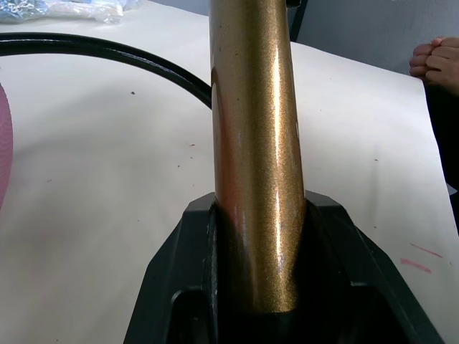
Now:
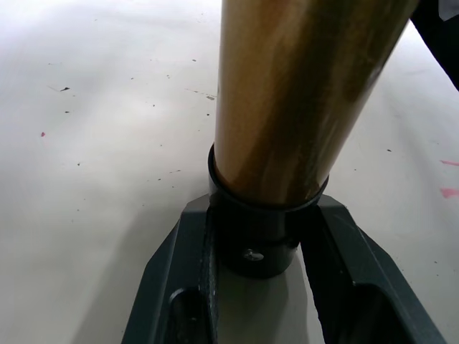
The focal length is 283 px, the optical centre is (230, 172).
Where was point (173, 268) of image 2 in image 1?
on the gripper
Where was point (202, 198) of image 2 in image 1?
on the gripper
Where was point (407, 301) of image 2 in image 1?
on the gripper
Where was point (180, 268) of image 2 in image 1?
on the gripper
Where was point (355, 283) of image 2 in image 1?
on the gripper
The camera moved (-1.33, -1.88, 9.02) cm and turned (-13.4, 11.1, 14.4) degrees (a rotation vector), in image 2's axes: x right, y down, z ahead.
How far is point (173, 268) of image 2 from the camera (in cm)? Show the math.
Match in image 1: it moves with the camera, so can't triangulate
Estimated depth ≈ 6.1 cm
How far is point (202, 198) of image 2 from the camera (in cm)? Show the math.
Match in image 1: it moves with the camera, so can't triangulate
Estimated depth ≈ 8.2 cm
